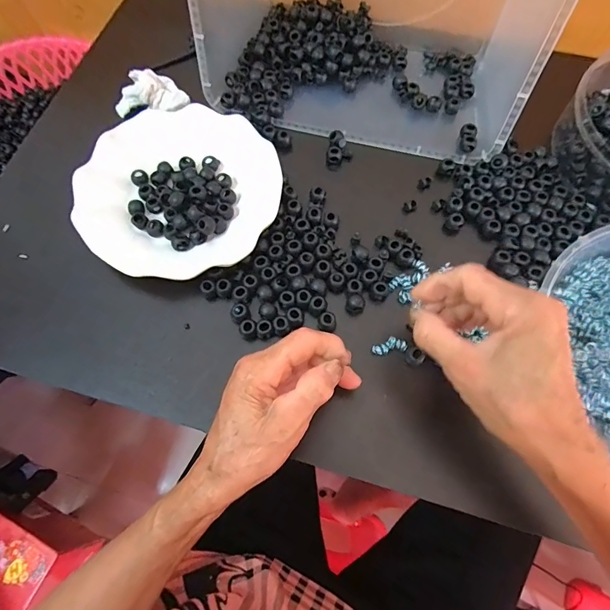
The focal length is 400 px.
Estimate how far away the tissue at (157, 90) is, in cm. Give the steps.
Opposite edges: (115, 107), (189, 97)
True size ≈ 7.6 cm
Apparent size = sqrt((189 - 115)^2 + (107 - 97)^2) = 75 px
Depth = focal length * true size / apparent size = 400 * 7.6 / 75 = 40.5 cm
